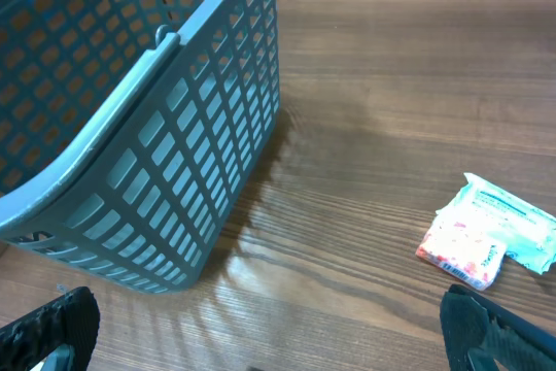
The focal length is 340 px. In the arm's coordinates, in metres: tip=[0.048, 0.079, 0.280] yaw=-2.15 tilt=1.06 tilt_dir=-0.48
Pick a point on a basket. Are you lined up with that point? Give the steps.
Basket: at (162, 145)
Where the gripper would land if lowered straight down: below the picture
Gap right in the picture ≈ -0.099 m
Gap up in the picture ≈ 0.142 m
Picture right, in the arm's axes = (cos(yaw), sin(yaw)) = (cos(-2.15), sin(-2.15)) = (-0.547, -0.837)
Picture up, in the arm's axes = (-sin(yaw), cos(yaw)) = (0.837, -0.547)
Move = gap right × picture right + gap up × picture up = -0.099 × (-0.547, -0.837) + 0.142 × (0.837, -0.547) = (0.173, 0.005) m
Goal = tip + move = (0.048, 0.079) + (0.173, 0.005) = (0.221, 0.084) m
Distance to move = √(0.173² + 0.005²) = 0.173 m
Lined up (within 0.02 m)? 0.173 ≥ 0.02, so no
